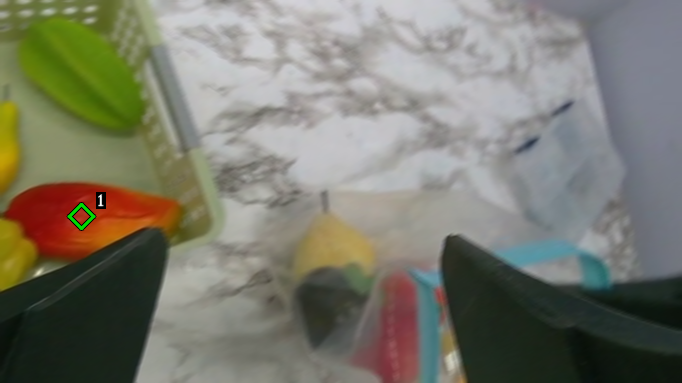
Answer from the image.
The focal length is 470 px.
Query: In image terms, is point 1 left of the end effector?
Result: yes
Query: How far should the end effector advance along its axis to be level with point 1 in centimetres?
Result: 10.4
